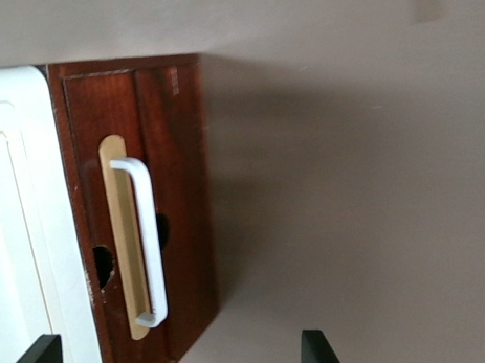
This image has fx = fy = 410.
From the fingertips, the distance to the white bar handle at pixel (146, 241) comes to 0.20m.
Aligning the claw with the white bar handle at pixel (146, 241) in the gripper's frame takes 0.04m left and 0.03m down.
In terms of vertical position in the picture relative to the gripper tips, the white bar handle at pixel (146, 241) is further up.
